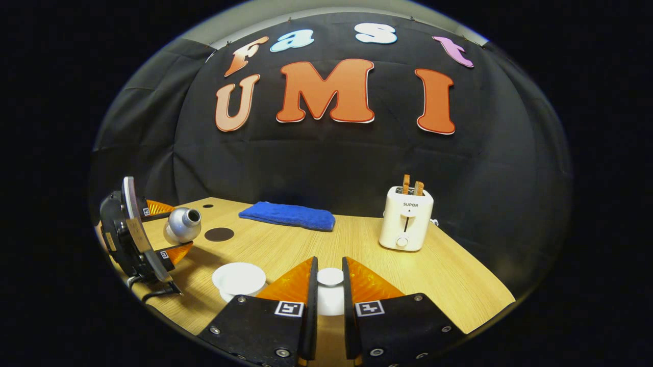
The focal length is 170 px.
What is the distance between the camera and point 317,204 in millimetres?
684

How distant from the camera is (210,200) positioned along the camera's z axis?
30.55 inches

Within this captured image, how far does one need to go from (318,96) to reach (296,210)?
526mm

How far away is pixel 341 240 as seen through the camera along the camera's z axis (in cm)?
47.3

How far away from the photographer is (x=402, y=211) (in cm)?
35.9

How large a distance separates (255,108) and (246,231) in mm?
586

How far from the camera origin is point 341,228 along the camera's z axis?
1.835 feet

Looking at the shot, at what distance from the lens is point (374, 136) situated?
53.3 cm

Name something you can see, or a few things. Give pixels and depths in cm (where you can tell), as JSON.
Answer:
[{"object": "white lid", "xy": [330, 278], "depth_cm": 11.6}, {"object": "dark round coaster", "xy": [219, 234], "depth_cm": 42.4}, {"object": "bottle", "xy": [183, 224]}, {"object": "folded blue cloth", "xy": [286, 215], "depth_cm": 60.6}, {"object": "cream toaster", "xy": [405, 219], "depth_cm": 35.9}, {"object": "wooden table", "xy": [459, 285]}]

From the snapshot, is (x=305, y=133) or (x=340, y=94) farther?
(x=305, y=133)

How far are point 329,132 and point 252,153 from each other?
370 mm

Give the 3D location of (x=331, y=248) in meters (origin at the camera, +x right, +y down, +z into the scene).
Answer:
(0.010, 0.191, 0.423)

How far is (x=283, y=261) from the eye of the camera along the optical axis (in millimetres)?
342

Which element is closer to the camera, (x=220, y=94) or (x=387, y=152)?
(x=387, y=152)

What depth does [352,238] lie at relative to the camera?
485 millimetres

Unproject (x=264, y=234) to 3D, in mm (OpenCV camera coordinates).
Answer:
(-204, 171, 476)

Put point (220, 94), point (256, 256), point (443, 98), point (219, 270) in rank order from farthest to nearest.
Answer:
point (220, 94), point (443, 98), point (256, 256), point (219, 270)

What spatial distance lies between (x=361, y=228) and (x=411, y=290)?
1.144 feet
